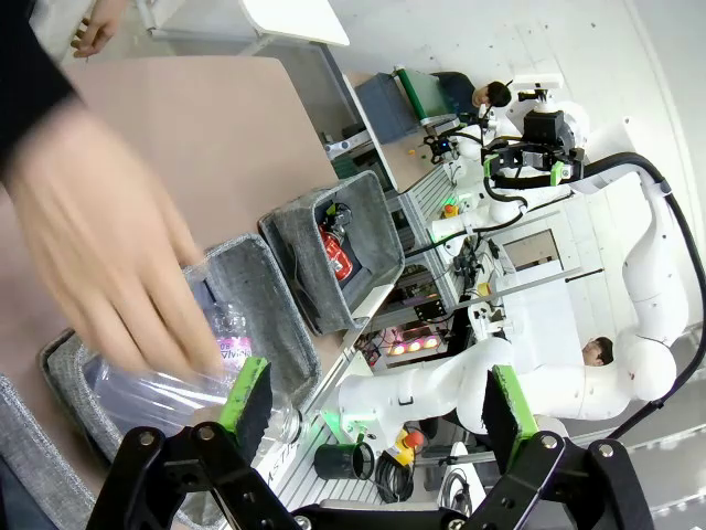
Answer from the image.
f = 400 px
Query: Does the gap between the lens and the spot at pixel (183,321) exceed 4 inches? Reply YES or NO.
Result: YES
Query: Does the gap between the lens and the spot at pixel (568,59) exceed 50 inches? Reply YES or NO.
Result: YES
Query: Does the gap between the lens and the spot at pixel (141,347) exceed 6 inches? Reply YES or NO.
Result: YES
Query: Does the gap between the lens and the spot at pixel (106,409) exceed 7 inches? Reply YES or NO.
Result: YES
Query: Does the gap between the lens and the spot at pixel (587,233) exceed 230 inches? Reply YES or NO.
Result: NO
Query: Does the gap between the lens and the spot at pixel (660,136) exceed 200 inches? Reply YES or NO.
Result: NO
